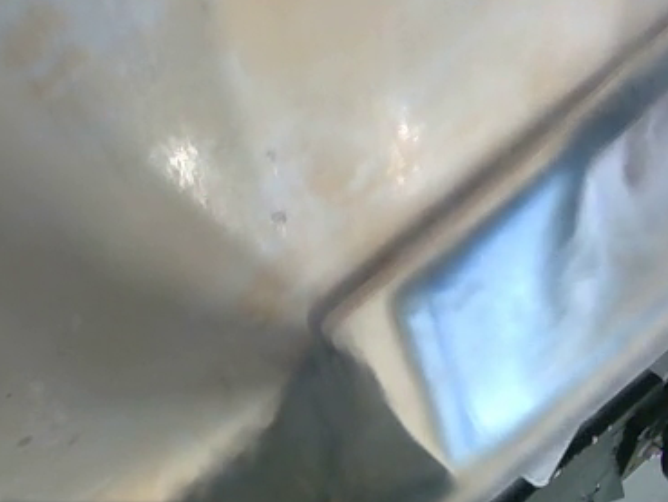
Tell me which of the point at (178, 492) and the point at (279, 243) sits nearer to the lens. the point at (279, 243)
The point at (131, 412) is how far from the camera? 12.1cm
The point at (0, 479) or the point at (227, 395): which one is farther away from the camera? the point at (227, 395)
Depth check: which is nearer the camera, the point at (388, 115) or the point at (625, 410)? the point at (388, 115)
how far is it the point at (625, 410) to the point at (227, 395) 27.7cm
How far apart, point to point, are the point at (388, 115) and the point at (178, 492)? 8.1cm
